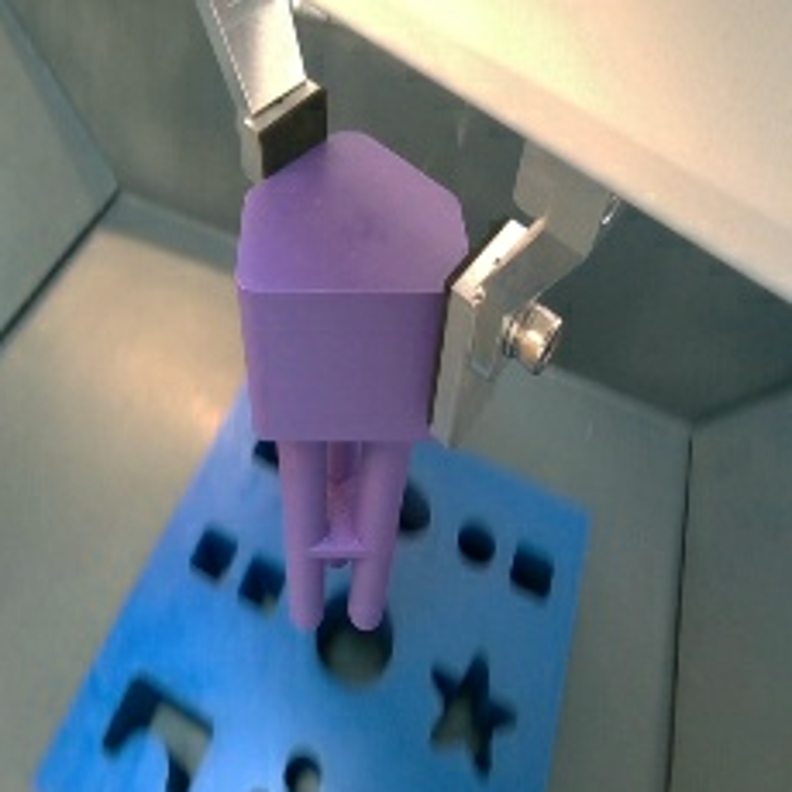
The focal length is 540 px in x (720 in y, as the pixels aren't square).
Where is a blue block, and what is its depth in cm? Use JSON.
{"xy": [232, 759], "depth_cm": 26.4}
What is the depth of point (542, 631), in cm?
29.1
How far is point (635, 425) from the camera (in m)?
0.410
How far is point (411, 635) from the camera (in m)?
0.290
